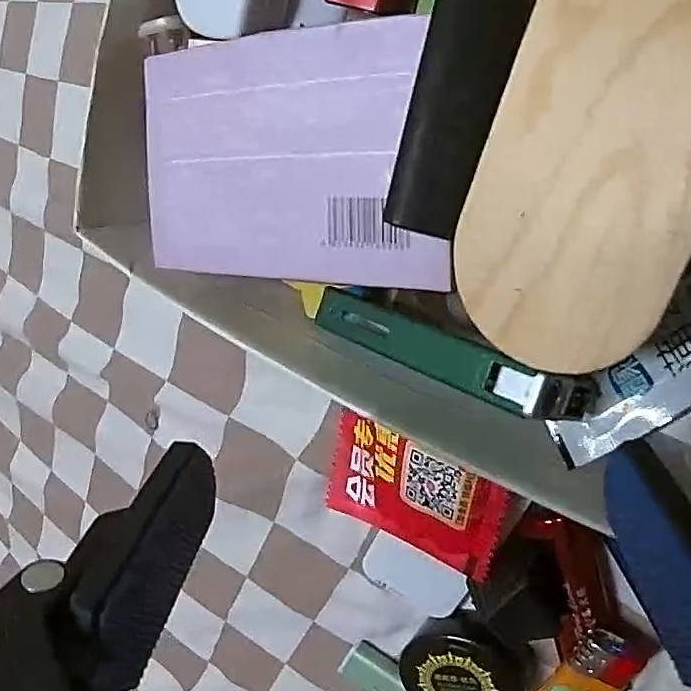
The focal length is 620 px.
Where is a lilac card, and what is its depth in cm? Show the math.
Pixel: (269, 149)
Opposite edges: (279, 31), (303, 280)
Apparent size = √((303 − 279)² + (280 − 31)²) = 250 px
Actual size ≈ 6.4 cm
Distance from the camera = focal length × actual size / apparent size = 620 × 6.4 / 250 = 15.9 cm
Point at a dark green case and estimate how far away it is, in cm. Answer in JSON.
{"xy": [410, 339], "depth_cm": 14.5}
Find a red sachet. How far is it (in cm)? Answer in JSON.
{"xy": [420, 485], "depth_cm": 19.2}
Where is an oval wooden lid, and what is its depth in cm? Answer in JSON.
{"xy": [610, 133], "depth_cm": 10.2}
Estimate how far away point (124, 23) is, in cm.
17.3
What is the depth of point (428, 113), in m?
0.122
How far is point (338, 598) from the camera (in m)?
0.230
